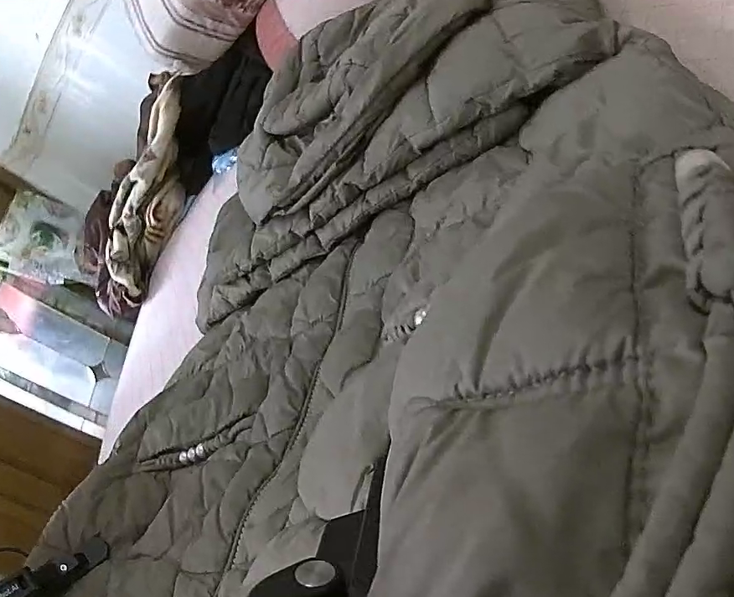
### Straight-line distance, the point at column 300, row 321 to the point at column 710, row 447? [metres]
0.306 metres

### I need the actual distance from the point at column 491, row 143 to the point at column 488, row 132, not the on-screen one. [metres]
0.007 metres

### Which is at less depth: the point at column 491, row 143 or the point at column 170, row 235?
the point at column 491, row 143

### i need the depth for the point at column 28, row 358
[metres]
1.143 metres

### Which is closer to the camera if you compare the point at column 300, row 321 and the point at column 710, row 447?
the point at column 710, row 447

### Of the point at column 728, row 356 and the point at column 488, row 132, which sits deeper in the scene?
the point at column 488, row 132

